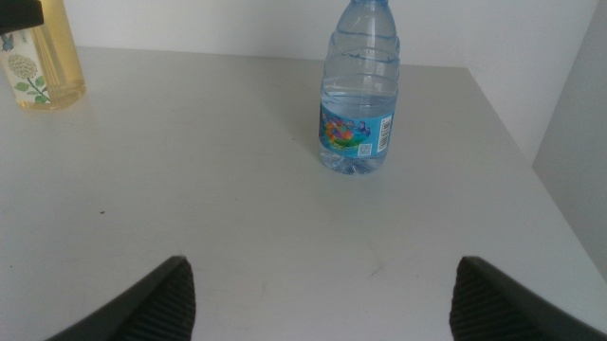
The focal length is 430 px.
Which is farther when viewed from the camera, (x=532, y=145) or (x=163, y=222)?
(x=532, y=145)

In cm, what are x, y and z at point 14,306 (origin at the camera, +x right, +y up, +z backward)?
(-17.9, -8.5, -26.6)

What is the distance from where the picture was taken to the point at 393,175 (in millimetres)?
393

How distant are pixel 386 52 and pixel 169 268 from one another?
10.78 inches

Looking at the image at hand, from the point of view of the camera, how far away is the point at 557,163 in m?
0.62

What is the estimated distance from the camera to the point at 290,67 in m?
0.59

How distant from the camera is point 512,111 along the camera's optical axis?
63.5cm

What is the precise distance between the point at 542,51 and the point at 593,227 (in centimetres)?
23.9

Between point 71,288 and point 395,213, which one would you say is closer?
point 71,288

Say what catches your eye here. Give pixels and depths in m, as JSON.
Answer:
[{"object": "tea bottle", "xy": [43, 57], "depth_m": 0.434}]

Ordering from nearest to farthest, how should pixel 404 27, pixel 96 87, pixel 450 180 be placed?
pixel 450 180
pixel 96 87
pixel 404 27

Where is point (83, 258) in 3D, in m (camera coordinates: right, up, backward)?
(-0.152, -0.061, -0.300)

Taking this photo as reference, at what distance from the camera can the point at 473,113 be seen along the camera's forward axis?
1.643 ft

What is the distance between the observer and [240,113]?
47.9 centimetres

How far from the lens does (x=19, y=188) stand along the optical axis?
14.08 inches

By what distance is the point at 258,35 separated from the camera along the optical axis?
0.60 metres

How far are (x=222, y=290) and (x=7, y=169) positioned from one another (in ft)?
0.79

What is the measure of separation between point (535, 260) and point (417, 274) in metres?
0.09
